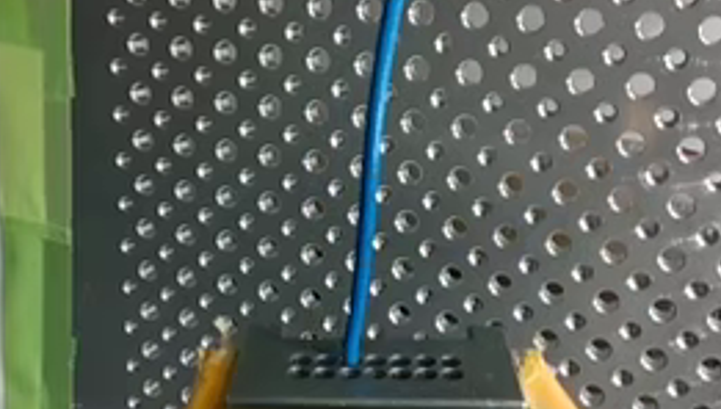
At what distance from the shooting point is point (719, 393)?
0.309 m

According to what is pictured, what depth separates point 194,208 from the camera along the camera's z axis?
0.364 m

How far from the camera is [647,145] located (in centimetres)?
29.7

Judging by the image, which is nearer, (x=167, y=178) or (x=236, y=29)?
(x=236, y=29)

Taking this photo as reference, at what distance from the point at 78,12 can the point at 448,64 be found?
16.1cm

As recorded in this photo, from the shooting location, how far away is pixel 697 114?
290 mm

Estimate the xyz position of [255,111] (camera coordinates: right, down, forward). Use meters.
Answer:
(-0.043, -0.038, 0.343)

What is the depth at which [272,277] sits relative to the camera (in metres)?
0.360

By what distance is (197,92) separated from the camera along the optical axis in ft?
1.146

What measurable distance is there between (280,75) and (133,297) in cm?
13.0

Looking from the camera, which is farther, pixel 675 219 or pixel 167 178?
pixel 167 178

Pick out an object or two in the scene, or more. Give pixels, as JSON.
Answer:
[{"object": "blue cable", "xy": [374, 186]}, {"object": "grey metal connector", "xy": [374, 374]}]

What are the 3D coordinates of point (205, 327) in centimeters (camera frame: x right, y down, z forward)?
(-7.1, 5.6, 37.7)

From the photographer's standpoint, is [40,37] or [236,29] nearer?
[236,29]

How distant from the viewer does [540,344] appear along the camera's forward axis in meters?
0.329

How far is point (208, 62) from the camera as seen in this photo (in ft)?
1.130

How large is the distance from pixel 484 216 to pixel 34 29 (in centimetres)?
21.0

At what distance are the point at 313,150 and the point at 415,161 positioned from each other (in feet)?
0.141
